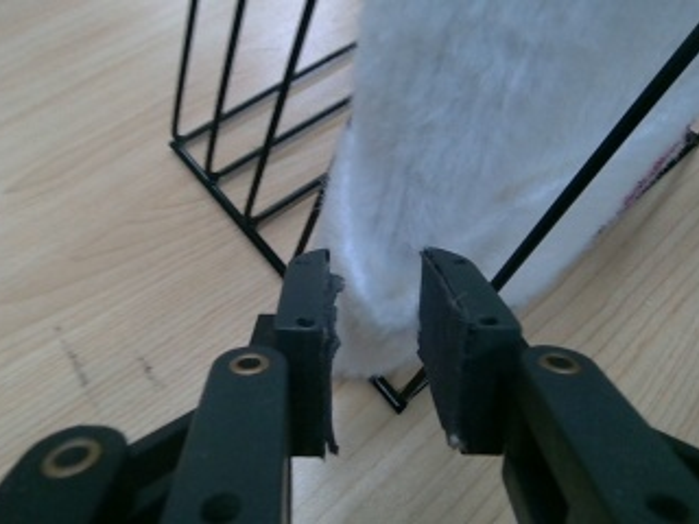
How far from the camera would you say point <167, 402> is? Use a full sentence. The photo places point <167, 402> at a depth of 6.6 in.
For point <140, 138> and point <481, 243>, how much farther from the camera is the first? Use a full sentence. Along the viewing axis, point <140, 138> lies beyond point <481, 243> by 4.8 in.
So how far away from us is point <186, 143> in this picture? Use a full sentence. From where the picture was taken, point <186, 143> is about 8.9 in away.
Of point <114, 219> and point <304, 103>, which is a longer way from the camera? Use a full sentence. In this photo, of point <114, 219> and point <304, 103>, the more distant one is point <304, 103>.
How far into the scene is point <188, 134>, counting from the camera? Use a full sentence. Looking through the camera, point <188, 134> is about 8.8 in away.
how far away is point <304, 103> from point <481, 243>
Use a full sentence. Measured point to point, point <481, 243> and point <304, 103> are 6.4 in apart.
What is the true 3D distance from point <167, 402> to point <186, 143>? Tell me briefly. Straight-line distance, point <167, 402> to point <186, 143>: 4.9 in.
